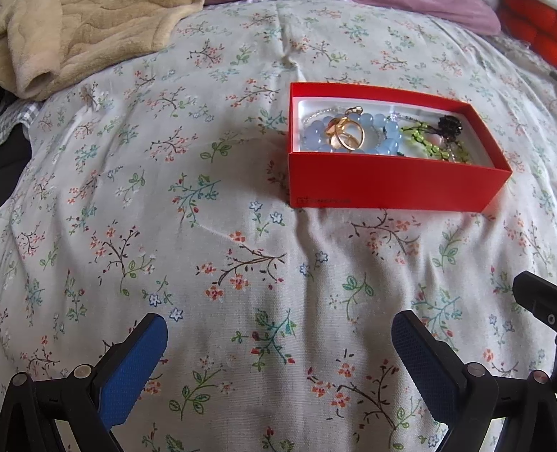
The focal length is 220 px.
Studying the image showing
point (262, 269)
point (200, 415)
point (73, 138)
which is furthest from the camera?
point (73, 138)

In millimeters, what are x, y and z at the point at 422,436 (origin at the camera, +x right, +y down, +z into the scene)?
(89, 130, 106)

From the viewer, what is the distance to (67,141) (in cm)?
31.0

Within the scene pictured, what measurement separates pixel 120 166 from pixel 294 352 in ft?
0.804

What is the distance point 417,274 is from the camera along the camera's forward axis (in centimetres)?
17.1

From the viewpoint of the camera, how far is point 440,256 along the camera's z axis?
0.175 meters

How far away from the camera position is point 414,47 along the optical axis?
314 millimetres

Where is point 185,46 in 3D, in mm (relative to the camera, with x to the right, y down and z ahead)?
(-148, -285, 330)

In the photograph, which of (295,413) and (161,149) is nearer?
(295,413)

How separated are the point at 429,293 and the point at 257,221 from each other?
0.449ft

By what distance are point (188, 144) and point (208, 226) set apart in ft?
0.321

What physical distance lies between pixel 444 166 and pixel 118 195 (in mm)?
278

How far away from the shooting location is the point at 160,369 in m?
0.146

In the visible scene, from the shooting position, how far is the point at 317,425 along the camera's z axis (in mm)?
123

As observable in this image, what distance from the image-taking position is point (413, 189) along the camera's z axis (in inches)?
6.84

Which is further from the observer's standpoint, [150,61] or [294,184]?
[150,61]

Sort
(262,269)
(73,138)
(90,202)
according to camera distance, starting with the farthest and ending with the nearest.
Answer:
(73,138)
(90,202)
(262,269)

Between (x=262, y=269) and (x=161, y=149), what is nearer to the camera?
(x=262, y=269)

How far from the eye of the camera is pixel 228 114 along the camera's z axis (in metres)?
0.257

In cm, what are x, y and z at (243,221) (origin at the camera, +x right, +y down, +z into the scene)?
(-2.6, -0.3, 19.3)

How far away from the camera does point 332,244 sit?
0.613ft

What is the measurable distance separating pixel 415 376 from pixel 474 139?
216 millimetres

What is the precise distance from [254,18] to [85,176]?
1.155ft
